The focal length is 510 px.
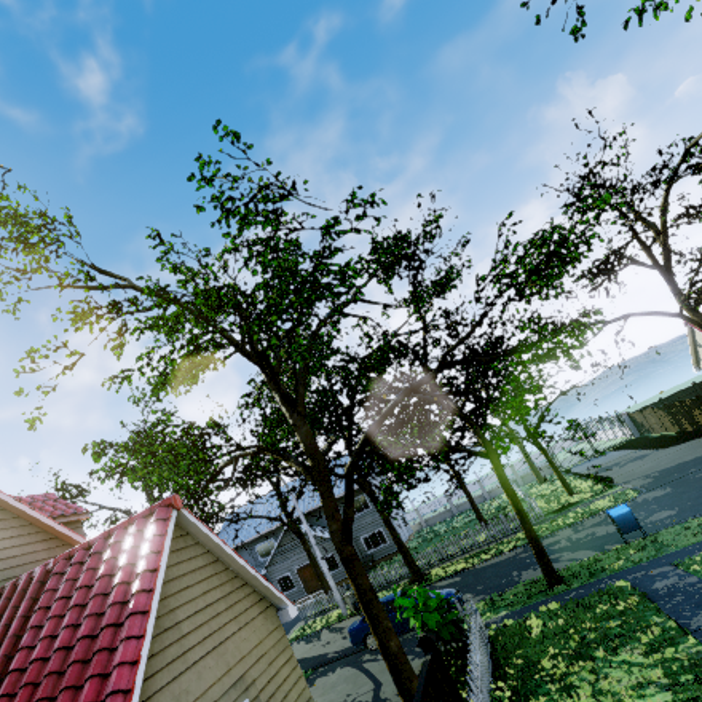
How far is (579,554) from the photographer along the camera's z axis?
19.8 metres

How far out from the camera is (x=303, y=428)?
1173 centimetres

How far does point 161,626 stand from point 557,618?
10.8 m

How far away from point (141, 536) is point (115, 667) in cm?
280

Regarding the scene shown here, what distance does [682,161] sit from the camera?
99.7ft

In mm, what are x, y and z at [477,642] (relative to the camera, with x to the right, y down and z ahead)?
(3052, 7201, 12332)

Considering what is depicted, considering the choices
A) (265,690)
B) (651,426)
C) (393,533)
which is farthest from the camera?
(651,426)

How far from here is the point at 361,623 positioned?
18.9 metres

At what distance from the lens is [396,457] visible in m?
13.5

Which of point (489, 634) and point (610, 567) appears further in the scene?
point (610, 567)

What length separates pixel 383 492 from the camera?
1422 cm

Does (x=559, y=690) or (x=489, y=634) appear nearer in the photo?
(x=559, y=690)

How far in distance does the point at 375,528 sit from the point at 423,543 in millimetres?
3971

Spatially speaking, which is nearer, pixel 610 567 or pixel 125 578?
pixel 125 578

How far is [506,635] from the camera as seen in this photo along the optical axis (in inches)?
551

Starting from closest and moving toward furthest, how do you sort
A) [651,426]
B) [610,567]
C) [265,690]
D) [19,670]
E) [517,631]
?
[19,670]
[265,690]
[517,631]
[610,567]
[651,426]

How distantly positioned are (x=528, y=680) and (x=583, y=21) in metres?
24.9

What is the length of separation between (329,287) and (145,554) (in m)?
6.23

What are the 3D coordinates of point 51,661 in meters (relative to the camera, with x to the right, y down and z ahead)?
(-5.05, 5.25, 7.61)

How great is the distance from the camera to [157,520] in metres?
9.46

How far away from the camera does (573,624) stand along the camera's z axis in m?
13.1

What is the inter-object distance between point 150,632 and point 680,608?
1132 cm

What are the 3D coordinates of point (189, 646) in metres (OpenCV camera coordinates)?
(-2.94, 5.38, 8.48)
